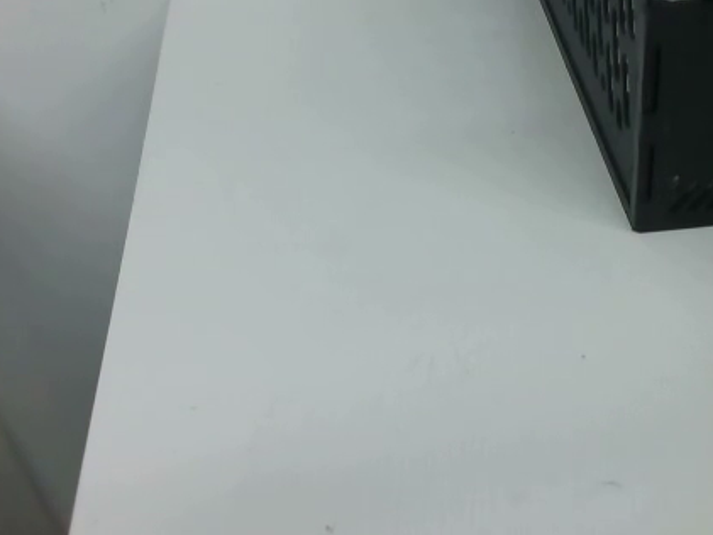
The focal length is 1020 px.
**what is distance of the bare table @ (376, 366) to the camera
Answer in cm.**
Around 34.6 cm.

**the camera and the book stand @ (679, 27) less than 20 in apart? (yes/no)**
Yes.

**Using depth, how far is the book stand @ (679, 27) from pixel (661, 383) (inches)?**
Around 4.6 in.

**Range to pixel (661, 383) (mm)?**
Around 327 mm.

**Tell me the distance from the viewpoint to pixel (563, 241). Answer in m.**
Around 0.384 m.

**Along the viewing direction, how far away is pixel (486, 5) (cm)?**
Around 53.1 cm.

